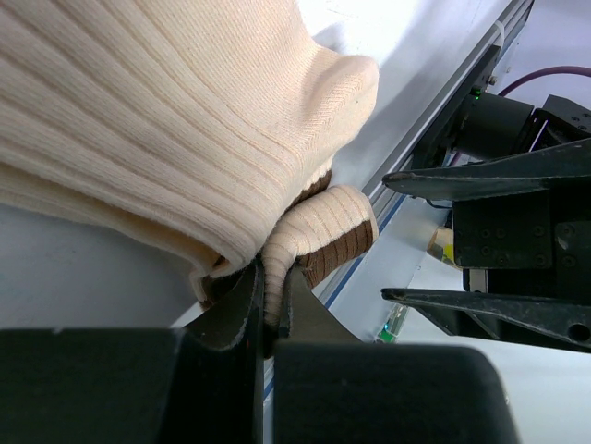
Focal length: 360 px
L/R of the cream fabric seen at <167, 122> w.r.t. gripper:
Left
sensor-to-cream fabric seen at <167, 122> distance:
8.4 centimeters
